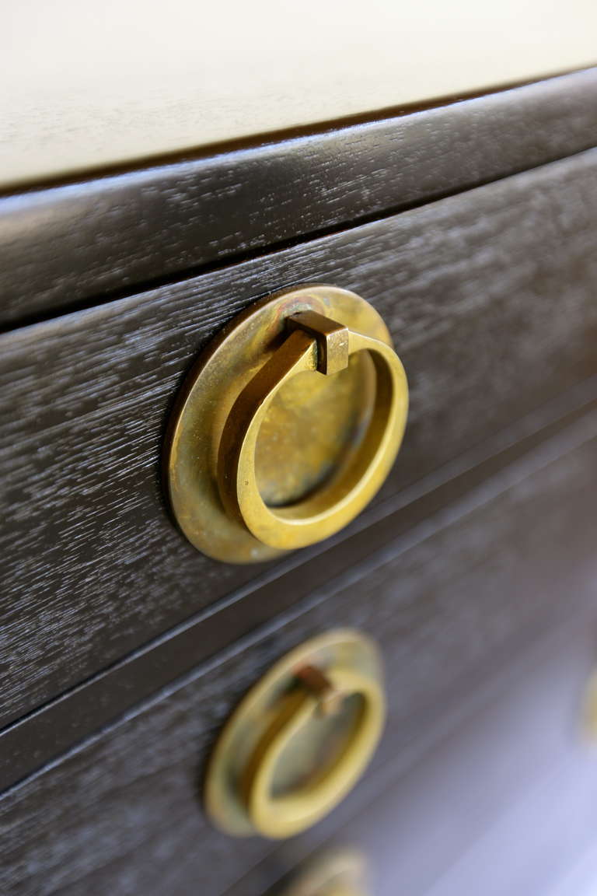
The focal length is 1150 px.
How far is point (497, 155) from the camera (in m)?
0.221
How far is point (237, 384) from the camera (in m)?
0.198
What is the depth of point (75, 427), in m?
0.184
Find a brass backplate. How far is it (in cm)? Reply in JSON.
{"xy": [283, 425], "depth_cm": 21.6}
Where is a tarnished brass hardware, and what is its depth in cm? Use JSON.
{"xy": [287, 425], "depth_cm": 21.7}
